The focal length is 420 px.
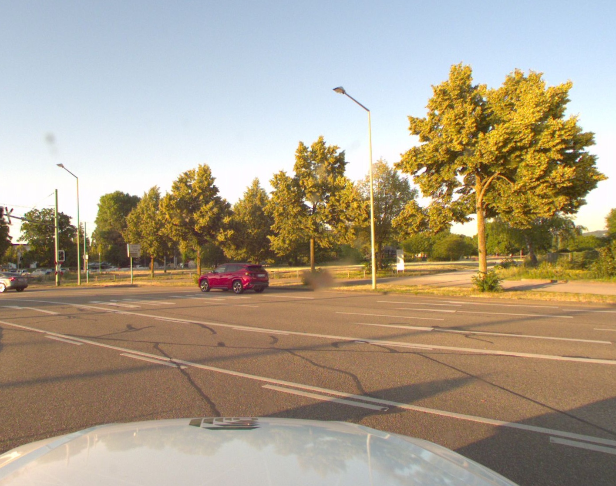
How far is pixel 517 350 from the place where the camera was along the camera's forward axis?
812cm

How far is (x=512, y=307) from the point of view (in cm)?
1593

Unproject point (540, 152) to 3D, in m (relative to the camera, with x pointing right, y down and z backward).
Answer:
(8.52, -3.40, -18.64)

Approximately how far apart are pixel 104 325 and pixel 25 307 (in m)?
7.12

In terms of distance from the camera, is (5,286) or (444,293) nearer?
(444,293)

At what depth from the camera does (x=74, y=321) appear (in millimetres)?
10412

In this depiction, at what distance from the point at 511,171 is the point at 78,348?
21.8 metres

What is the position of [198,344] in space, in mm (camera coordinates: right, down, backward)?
(-2136, 1941, -7822)

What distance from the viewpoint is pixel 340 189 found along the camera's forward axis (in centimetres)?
2646

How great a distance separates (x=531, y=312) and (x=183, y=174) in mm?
26157

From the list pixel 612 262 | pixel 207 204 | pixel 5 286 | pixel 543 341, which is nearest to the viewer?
pixel 543 341

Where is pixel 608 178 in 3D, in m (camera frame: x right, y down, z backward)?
(11.89, -2.58, -20.53)

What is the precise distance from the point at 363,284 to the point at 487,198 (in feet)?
29.3

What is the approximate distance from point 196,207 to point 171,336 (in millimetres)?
24781

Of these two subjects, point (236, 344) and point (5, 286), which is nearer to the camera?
point (236, 344)

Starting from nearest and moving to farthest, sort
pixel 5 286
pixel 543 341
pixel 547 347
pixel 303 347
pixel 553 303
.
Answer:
pixel 303 347 < pixel 547 347 < pixel 543 341 < pixel 553 303 < pixel 5 286

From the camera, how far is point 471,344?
863cm

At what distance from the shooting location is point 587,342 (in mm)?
9126

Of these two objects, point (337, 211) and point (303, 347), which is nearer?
point (303, 347)

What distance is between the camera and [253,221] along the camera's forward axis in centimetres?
3910

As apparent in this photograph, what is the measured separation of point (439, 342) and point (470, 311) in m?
6.05

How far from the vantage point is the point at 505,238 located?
169 ft

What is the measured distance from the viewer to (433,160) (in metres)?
21.0
